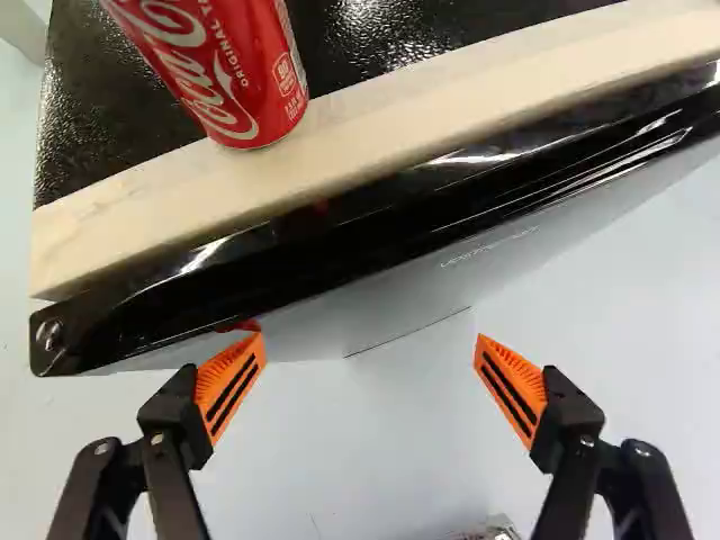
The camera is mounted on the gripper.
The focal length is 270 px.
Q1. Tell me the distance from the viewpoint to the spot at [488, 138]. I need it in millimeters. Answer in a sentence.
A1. The camera sees the spot at [488, 138] at a depth of 133 mm.

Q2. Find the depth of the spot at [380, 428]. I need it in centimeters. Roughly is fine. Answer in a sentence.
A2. The distance between the lens and the spot at [380, 428] is 81 cm.

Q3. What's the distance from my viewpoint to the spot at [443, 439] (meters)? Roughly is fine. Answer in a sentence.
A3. Along the camera's viewing axis, the spot at [443, 439] is 0.79 m out.

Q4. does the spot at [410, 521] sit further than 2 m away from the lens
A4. no

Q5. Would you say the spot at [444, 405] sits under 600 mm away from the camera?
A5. no

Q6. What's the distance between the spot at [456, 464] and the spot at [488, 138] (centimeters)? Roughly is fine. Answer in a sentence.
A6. The spot at [456, 464] and the spot at [488, 138] are 90 cm apart.

